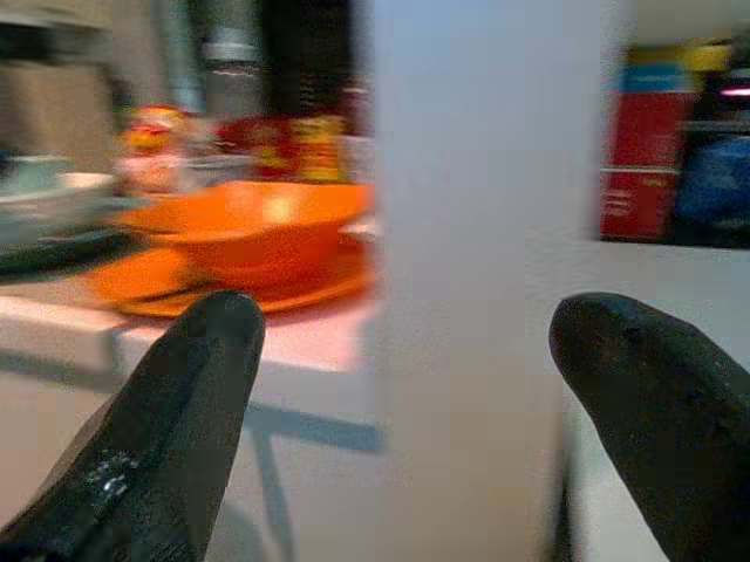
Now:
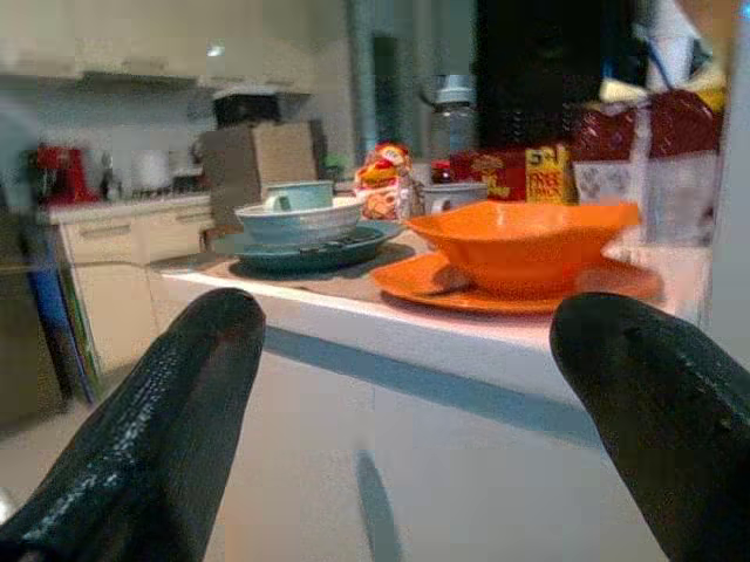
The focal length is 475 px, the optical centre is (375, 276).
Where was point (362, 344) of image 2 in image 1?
[75, 363]
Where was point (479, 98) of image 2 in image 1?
[269, 57]
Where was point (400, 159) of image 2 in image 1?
[177, 123]
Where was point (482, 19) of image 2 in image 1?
out of view
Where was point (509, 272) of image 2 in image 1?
[232, 272]
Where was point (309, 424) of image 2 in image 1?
[48, 446]
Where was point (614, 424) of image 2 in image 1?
on the gripper
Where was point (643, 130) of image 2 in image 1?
hidden
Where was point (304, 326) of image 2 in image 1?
[8, 344]
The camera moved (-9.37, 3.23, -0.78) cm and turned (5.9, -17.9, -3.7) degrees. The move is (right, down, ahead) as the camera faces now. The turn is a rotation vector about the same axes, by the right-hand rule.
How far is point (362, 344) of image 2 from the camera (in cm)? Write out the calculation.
Same point in image 1: (75, 363)
Lens distortion: small
Without the rotation = (75, 363) rotated by (-5.9, 17.9, 3.7) degrees = (244, 387)
Shift in x = 244 − 362 = -118 px
Pixels from centre = 244 − 375 = -131 px
Depth = (focal length × move right − pixels from centre × move ahead) ÷ shift = (475 × (-9.37) − (-131) × (-0.78)) ÷ (-118) = (-4450.75 − 102.18) ÷ (-118) = -4552.93 ÷ (-118) = 38.6 cm
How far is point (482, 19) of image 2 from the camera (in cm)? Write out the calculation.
Same point in image 1: out of view, so can't triangulate
Estimated depth ≈ 84.1 cm
